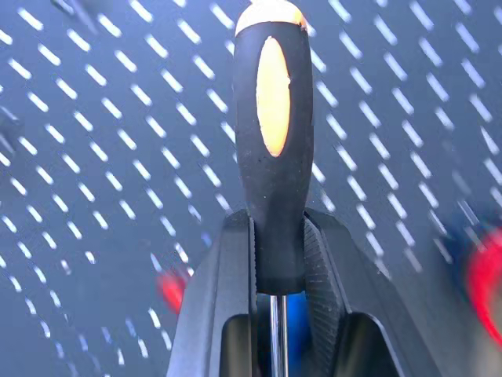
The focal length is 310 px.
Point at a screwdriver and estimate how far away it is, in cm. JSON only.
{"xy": [272, 64], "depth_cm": 7.6}
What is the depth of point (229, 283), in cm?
6.6
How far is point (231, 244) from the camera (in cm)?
7.7
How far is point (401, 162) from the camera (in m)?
0.162
